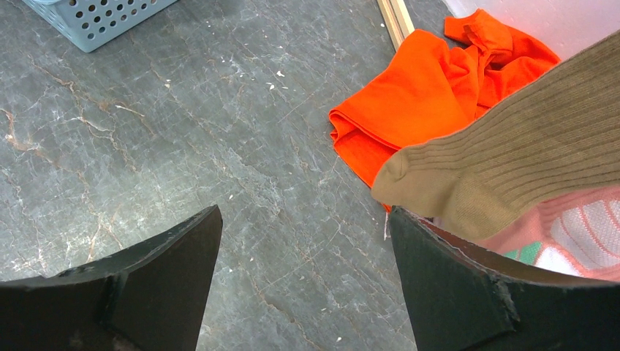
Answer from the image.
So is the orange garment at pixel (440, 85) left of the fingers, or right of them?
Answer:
Right
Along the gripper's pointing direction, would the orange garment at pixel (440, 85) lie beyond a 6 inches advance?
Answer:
Yes
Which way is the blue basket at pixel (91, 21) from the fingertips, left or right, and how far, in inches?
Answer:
9 inches to the left
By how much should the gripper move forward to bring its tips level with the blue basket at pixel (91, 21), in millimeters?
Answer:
270 millimeters
